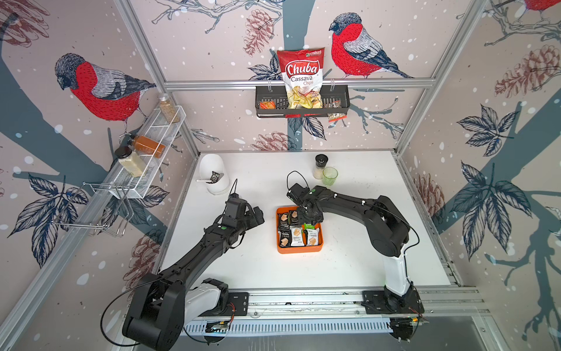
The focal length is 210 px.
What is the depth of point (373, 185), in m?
1.077
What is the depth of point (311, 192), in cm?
71.3
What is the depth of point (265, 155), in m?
1.264
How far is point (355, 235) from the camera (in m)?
0.906
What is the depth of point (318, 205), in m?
0.673
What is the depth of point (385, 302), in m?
0.725
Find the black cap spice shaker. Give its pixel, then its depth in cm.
(321, 160), 103.1 cm
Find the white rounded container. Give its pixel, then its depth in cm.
(212, 170), 105.9 cm
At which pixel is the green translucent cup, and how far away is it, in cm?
(330, 174), 107.3 cm
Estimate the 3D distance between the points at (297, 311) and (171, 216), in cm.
71.6
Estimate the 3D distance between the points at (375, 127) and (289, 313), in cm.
98.2
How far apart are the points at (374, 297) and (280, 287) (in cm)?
33.5
